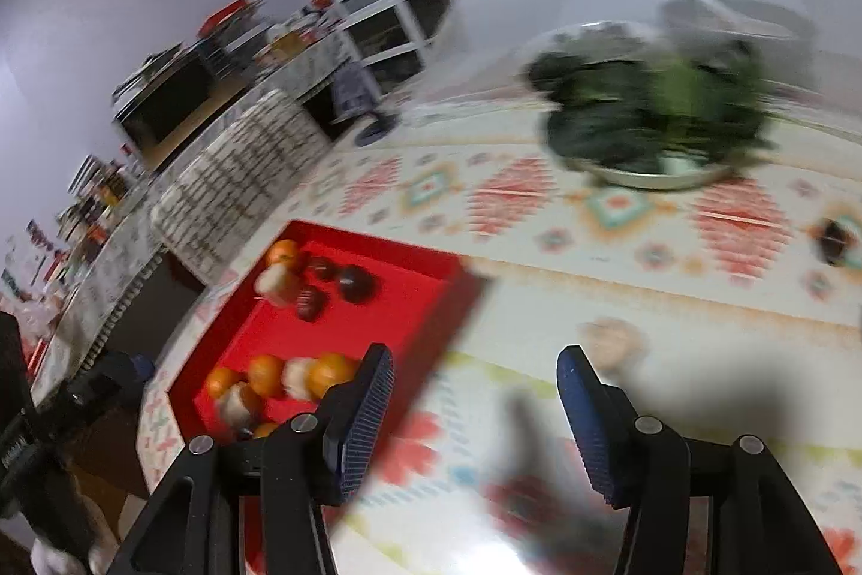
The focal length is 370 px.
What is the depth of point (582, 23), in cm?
40.4
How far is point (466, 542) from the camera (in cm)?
14.0
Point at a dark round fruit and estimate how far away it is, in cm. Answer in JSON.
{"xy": [357, 285], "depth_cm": 26.7}
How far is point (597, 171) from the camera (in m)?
0.258
